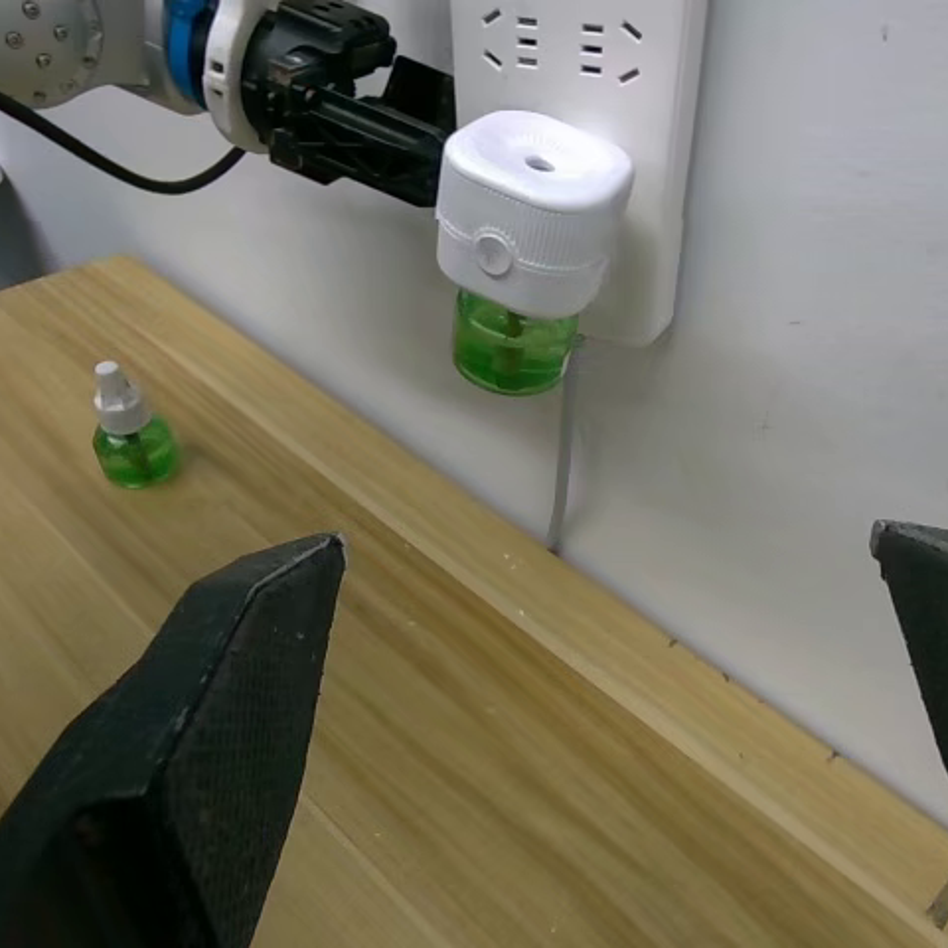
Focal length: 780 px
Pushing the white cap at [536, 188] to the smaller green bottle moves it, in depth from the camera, farther
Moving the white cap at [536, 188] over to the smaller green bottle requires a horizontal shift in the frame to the left.
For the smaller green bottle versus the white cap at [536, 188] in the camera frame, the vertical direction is down.
